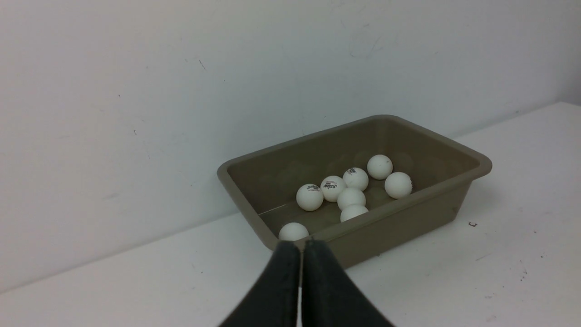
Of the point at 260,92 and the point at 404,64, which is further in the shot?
the point at 404,64

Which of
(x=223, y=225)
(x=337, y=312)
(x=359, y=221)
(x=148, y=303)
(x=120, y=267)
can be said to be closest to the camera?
(x=337, y=312)

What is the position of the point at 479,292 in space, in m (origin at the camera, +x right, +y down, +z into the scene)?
(0.210, 0.140, 0.464)

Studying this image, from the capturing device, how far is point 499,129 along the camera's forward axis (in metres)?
0.822

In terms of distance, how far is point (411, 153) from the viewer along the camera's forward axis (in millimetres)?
621

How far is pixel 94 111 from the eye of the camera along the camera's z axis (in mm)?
495

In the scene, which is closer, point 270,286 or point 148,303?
point 270,286

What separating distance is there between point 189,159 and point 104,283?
0.193 metres

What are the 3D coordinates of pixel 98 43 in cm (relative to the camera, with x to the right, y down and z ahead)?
(-21.8, -14.0, 46.3)

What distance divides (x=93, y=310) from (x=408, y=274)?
0.378 m

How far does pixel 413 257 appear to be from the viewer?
52.0cm

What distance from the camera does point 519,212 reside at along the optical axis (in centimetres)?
58.7

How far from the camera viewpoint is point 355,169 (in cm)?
63.6

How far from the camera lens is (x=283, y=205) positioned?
0.640m

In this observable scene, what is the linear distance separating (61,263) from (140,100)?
257 mm

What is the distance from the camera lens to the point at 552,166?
0.683 metres

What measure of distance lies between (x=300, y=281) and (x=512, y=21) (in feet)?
2.498

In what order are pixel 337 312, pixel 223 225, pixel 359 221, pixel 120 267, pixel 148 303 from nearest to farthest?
pixel 337 312, pixel 359 221, pixel 148 303, pixel 120 267, pixel 223 225

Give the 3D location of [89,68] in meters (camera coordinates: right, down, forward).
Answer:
(-0.231, -0.114, 0.471)

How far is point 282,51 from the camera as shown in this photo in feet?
1.834

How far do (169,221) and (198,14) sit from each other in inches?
11.60

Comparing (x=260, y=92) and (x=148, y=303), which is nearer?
(x=148, y=303)

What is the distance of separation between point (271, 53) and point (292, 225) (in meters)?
0.233
